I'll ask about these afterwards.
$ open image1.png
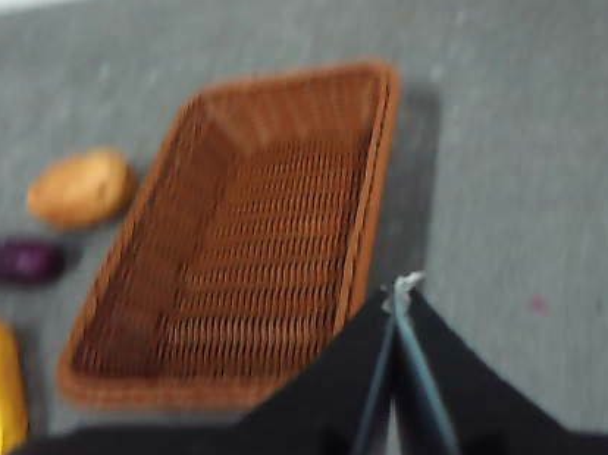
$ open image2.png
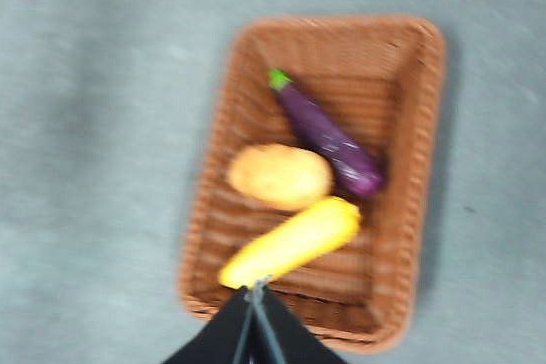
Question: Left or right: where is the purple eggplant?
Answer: right

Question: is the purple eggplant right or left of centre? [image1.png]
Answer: left

